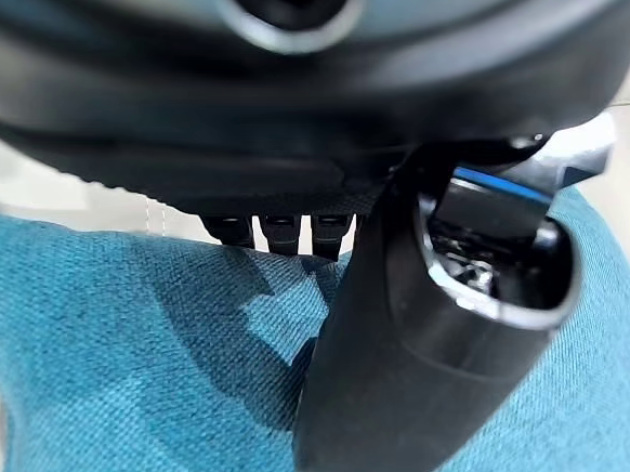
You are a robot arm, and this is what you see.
Question: Tell me how far into the scene point (12, 460) sits, measured from the camera. (Unit: centimeters)
Answer: 10.4 centimetres.

Question: Tell me how far into the scene point (114, 326) sits, measured from the camera. (Unit: centimeters)
Answer: 10.9 centimetres.

Question: Tell me how far into the scene point (82, 450) sits, measured from the camera. (Unit: centimeters)
Answer: 9.9 centimetres.

Question: Tell me how far into the scene point (365, 209) sits, measured from the camera. (Unit: centimeters)
Answer: 9.0 centimetres.

Question: Tell me how far into the scene point (188, 413) sits, measured from the camera. (Unit: centimeters)
Answer: 10.4 centimetres.

Question: Tell me how far into the scene point (625, 295) sits, measured from the camera. (Unit: centimeters)
Answer: 16.3 centimetres.

Question: Please estimate how far point (114, 326) lies from point (625, 295). (Unit: centimeters)
Answer: 23.2 centimetres.

Question: how far apart point (12, 460) and point (188, 413)
(Unit: centimeters)
Answer: 6.0 centimetres.

